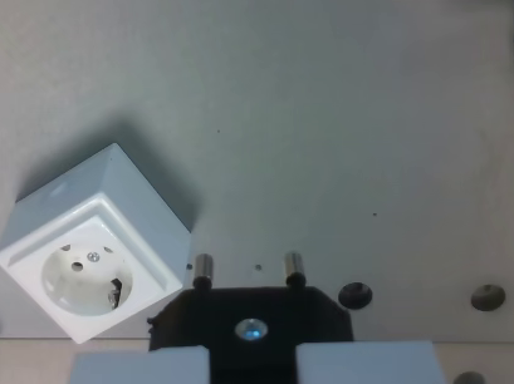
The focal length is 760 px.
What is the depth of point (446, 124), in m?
0.36
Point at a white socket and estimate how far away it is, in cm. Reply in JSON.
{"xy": [94, 242], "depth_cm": 33.0}
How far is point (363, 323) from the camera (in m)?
0.41
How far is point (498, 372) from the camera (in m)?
0.43
